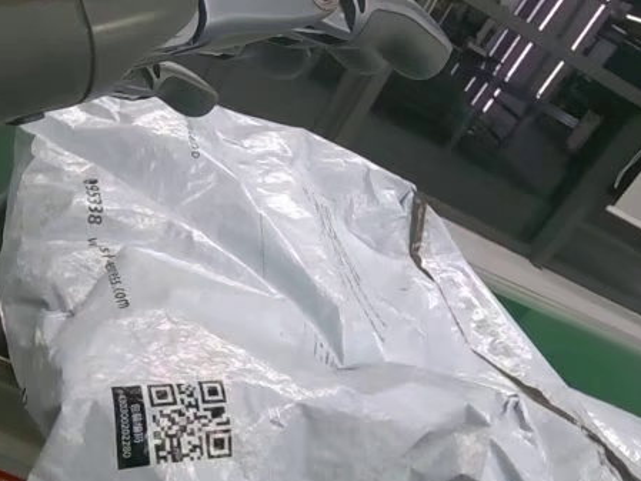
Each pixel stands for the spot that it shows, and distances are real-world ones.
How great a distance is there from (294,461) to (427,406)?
0.064 meters

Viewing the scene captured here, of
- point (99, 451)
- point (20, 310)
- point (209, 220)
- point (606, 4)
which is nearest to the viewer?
point (99, 451)

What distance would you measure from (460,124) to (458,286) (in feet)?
7.934

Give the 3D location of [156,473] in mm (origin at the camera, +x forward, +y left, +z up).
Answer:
(159, 43, -60)

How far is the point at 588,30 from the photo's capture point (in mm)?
2577

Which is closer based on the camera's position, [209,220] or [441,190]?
[209,220]

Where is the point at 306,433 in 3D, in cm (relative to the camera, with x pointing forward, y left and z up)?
(19.0, 0.5, -5.9)

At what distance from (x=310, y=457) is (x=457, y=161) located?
9.091ft

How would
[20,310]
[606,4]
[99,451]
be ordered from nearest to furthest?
[99,451], [20,310], [606,4]

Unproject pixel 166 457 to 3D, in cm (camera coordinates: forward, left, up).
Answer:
(16.2, 4.1, -5.7)

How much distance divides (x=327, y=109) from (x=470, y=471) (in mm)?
2534

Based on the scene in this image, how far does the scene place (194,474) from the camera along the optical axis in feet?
0.537

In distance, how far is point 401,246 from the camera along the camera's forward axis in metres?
0.497

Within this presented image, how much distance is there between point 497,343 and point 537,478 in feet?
0.536

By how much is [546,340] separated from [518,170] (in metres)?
1.897

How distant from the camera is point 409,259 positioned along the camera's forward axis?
49.1cm

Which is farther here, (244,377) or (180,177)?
(180,177)

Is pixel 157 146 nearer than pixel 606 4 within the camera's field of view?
Yes

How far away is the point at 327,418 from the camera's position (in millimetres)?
195

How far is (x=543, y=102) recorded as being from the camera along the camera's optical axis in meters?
2.729

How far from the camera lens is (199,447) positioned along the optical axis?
0.168 m

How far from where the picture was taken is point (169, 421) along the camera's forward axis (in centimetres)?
16.7

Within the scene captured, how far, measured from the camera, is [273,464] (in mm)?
180
